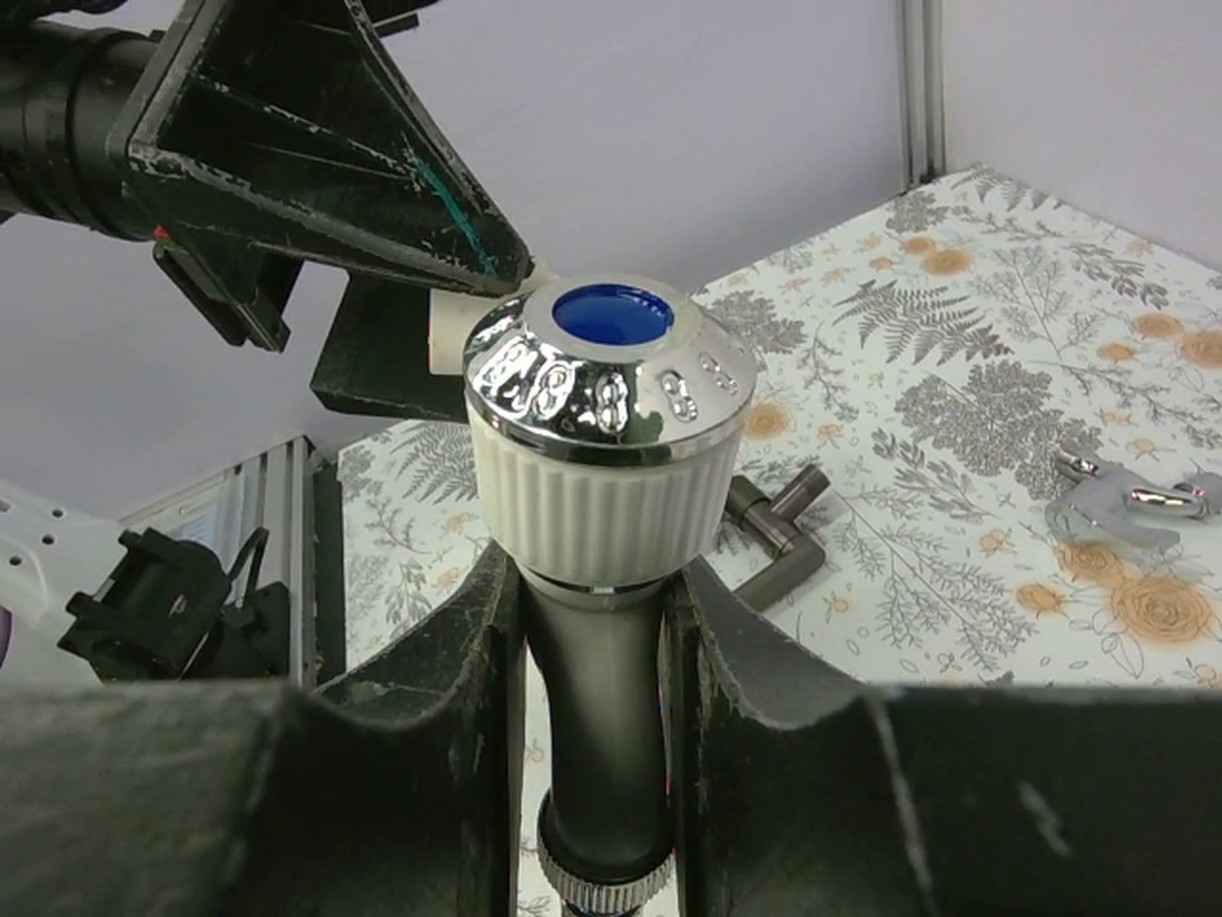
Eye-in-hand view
* **required jaw opening for the chrome cap at pixel (652,400):** 3.7 centimetres.
* **the chrome cap at pixel (652,400) distance from lens:** 8.7 centimetres.
